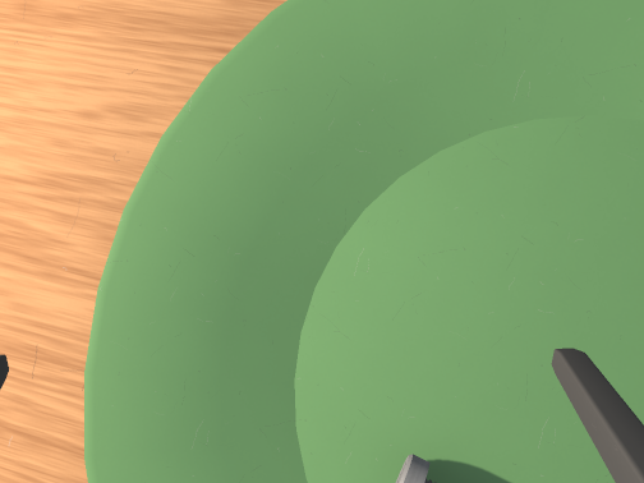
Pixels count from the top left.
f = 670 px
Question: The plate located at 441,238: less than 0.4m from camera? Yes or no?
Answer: yes

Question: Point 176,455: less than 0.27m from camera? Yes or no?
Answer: yes

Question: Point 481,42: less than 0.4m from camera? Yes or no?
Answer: yes

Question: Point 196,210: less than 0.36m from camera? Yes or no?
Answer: yes

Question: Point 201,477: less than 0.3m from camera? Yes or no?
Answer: yes

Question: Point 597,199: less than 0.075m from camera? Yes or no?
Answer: no

